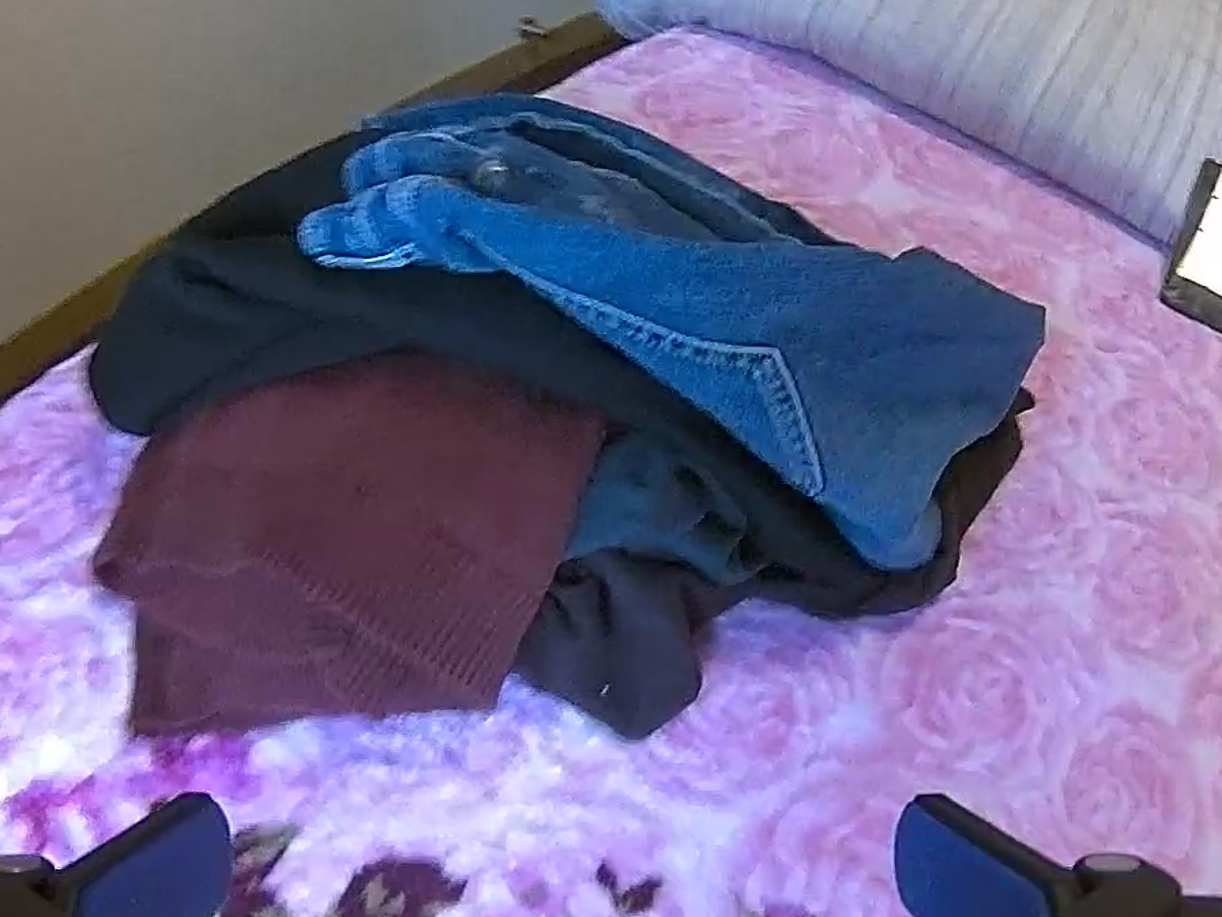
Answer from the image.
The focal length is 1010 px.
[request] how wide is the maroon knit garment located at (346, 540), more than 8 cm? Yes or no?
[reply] Yes.
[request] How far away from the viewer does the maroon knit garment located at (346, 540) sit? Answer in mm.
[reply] Somewhere near 418 mm.
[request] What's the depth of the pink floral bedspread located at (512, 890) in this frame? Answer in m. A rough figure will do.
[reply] Depth: 0.44 m.
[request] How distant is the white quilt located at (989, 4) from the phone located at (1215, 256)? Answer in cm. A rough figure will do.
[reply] Estimated: 33 cm.
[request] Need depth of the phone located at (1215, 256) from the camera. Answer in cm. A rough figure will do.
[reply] Maybe 74 cm.
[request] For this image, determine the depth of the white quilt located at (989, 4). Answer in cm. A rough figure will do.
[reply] Somewhere near 82 cm.
